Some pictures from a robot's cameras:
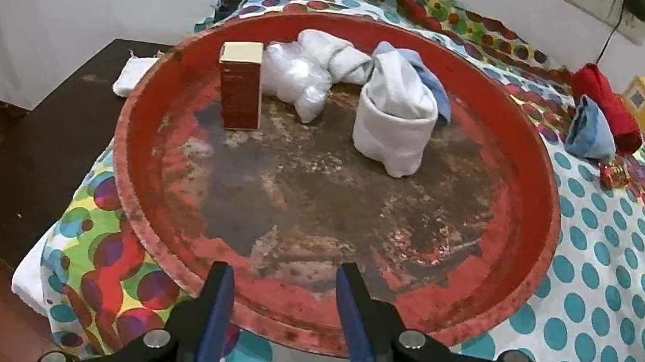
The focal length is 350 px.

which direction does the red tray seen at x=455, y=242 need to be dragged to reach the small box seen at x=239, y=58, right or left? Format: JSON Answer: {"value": "left"}
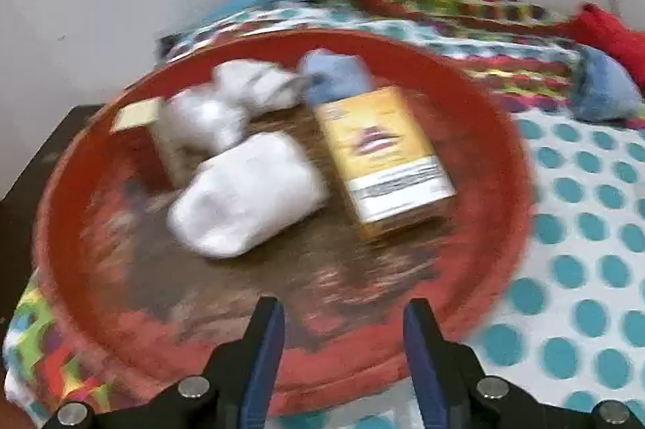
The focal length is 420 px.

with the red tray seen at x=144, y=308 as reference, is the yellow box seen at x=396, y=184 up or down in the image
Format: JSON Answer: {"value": "up"}
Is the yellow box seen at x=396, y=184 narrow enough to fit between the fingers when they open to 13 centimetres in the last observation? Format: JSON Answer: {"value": true}
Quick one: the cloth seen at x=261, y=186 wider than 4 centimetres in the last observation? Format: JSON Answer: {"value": true}
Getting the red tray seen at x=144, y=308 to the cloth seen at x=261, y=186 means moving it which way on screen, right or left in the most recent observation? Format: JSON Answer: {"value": "right"}
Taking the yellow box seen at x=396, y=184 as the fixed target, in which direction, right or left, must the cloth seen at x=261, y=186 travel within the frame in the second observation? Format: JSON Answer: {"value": "right"}
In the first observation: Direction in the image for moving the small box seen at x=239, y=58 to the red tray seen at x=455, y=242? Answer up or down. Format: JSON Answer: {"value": "down"}
